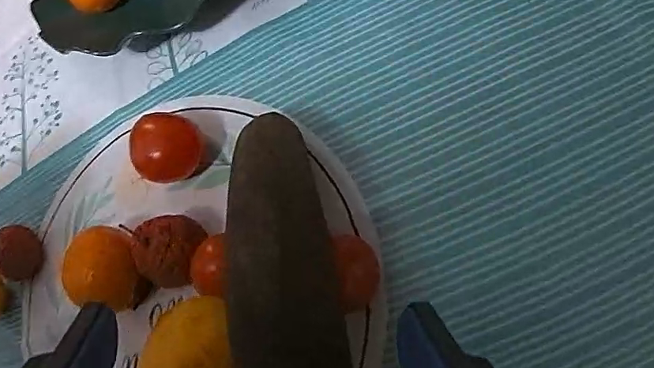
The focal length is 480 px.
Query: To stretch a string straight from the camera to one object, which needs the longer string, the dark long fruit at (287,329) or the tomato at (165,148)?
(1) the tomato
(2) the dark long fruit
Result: 1
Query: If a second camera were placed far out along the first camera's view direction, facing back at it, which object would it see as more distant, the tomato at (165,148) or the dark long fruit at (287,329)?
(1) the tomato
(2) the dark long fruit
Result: 2
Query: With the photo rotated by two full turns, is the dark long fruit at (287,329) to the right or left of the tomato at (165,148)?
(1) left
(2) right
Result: 2
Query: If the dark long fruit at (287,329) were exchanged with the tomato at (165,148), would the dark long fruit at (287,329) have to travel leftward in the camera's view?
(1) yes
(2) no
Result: 1
